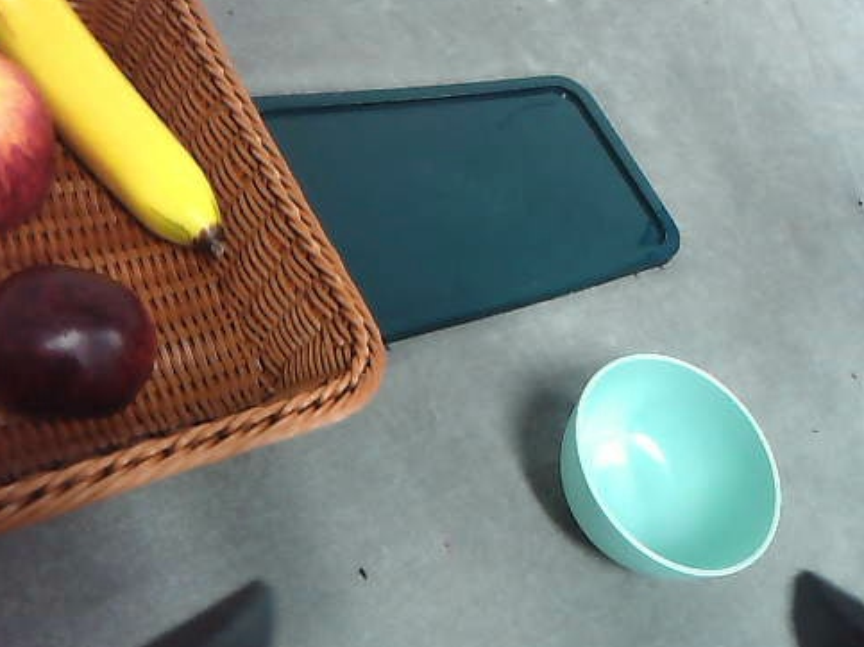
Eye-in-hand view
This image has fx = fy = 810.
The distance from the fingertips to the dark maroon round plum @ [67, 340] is 24.0 centimetres.
